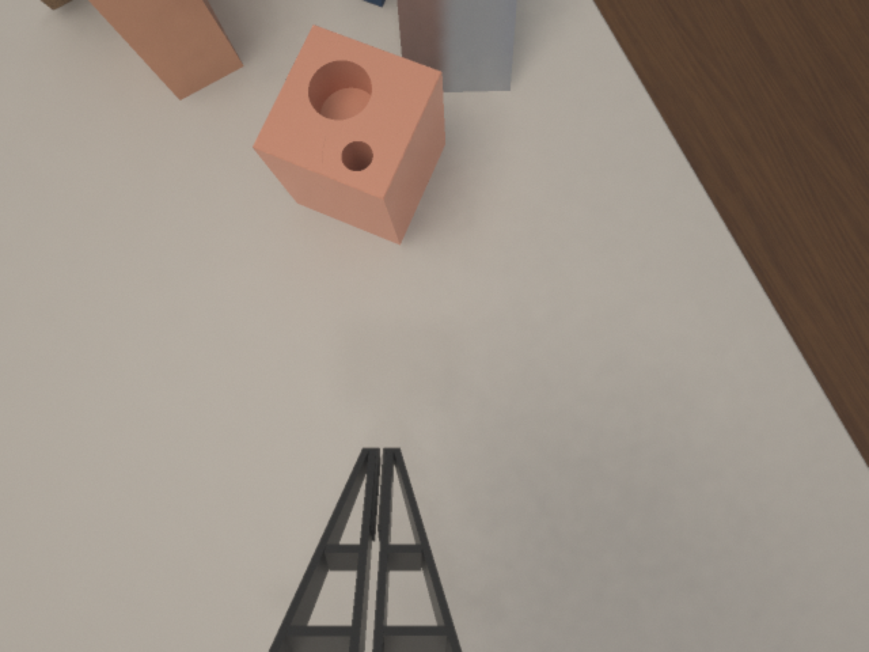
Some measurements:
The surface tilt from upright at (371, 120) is 90 deg.
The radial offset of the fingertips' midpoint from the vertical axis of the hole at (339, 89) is 15.9 cm.
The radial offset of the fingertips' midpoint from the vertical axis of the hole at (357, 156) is 12.5 cm.
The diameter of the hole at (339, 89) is 3.0 cm.
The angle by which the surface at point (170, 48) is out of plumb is 0 deg.
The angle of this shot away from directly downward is 9 deg.
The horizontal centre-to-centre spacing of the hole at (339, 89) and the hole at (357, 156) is 3.3 cm.
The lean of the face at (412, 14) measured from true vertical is 30 deg.
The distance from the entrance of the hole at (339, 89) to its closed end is 2.2 cm.
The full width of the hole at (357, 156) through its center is 1.4 cm.
